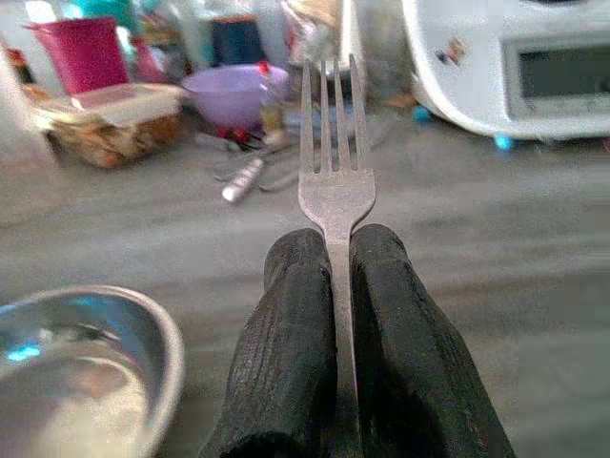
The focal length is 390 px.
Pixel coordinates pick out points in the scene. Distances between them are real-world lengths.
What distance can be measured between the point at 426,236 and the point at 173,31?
21.12 inches

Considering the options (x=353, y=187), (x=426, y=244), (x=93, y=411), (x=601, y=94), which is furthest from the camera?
(x=601, y=94)

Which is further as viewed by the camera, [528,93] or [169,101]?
[169,101]

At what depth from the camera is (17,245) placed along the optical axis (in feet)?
0.996

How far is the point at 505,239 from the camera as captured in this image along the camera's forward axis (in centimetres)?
25.0

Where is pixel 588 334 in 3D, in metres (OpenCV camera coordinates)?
(0.133, 0.052, 0.180)

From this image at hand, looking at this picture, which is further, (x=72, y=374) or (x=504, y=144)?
(x=504, y=144)

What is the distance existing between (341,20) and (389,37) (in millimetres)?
77

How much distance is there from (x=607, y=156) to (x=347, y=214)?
0.356 m

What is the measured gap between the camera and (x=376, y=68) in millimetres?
594

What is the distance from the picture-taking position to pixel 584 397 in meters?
0.153

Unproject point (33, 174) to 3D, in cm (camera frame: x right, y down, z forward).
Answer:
(-24.1, -4.4, 34.1)

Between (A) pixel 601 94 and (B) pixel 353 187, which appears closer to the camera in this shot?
(B) pixel 353 187

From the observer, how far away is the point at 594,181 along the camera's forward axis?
308 mm

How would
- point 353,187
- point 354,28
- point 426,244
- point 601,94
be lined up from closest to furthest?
point 353,187, point 426,244, point 601,94, point 354,28

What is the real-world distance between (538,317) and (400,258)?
151 millimetres

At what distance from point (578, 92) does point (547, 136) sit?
4.8cm

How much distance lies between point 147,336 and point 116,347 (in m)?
0.019

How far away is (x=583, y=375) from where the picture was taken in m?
0.162

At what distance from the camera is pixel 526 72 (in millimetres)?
365

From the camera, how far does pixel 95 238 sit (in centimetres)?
30.3

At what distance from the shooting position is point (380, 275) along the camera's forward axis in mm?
74

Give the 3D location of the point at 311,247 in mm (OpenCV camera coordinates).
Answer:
(1, 6, 90)
